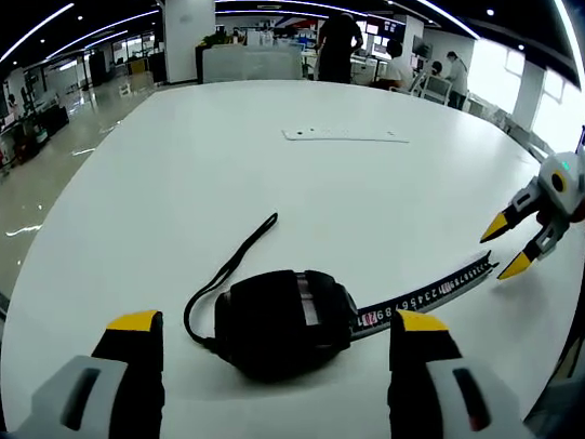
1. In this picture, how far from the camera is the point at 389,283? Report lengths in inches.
That's 8.4 inches.
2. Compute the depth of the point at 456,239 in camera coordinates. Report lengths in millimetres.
The camera is 261 millimetres from the point at 456,239.
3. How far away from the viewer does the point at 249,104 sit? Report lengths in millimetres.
Depth: 624 millimetres.
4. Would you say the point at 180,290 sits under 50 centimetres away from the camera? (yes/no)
Yes.
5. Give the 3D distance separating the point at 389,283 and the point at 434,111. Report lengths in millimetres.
Straight line: 964 millimetres.
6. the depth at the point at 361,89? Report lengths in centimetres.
Somewhere near 92.0 centimetres.
